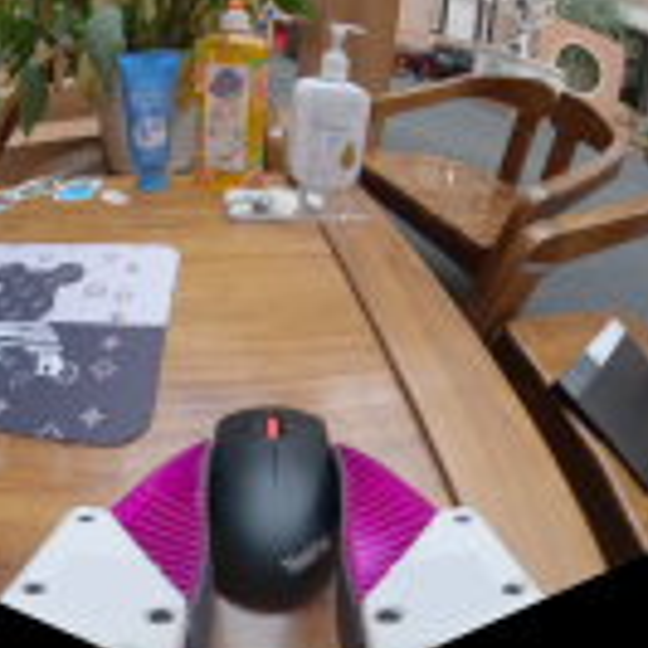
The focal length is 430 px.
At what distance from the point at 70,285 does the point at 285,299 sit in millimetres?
173

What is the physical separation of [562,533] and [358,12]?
1.636 meters

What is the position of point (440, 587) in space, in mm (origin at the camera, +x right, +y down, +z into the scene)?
(28, 58, 78)

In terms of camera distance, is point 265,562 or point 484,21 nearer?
point 265,562

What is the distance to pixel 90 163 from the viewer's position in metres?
0.935

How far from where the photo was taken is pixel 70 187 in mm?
435

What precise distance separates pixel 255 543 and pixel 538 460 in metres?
0.196

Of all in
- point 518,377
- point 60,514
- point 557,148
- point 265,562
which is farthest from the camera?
point 557,148

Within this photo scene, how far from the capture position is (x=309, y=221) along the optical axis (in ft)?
1.405

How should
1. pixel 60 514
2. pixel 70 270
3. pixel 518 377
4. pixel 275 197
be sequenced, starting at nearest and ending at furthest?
pixel 60 514
pixel 70 270
pixel 275 197
pixel 518 377

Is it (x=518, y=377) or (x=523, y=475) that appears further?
(x=518, y=377)

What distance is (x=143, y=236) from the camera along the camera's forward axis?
36.8cm

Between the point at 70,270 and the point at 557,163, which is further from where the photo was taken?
the point at 557,163

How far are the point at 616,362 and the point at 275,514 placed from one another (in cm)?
66.1

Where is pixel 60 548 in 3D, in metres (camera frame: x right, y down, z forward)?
(-0.061, 0.057, 0.078)

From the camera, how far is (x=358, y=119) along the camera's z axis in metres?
0.446

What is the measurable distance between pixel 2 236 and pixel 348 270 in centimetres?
34.9

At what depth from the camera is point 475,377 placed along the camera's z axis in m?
0.288

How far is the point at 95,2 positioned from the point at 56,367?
0.746 m

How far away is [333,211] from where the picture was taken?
1.449 feet

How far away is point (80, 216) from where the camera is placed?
0.382 m

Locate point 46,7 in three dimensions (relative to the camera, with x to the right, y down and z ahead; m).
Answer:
(-0.529, -0.625, 0.521)

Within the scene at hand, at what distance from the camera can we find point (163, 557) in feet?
0.283
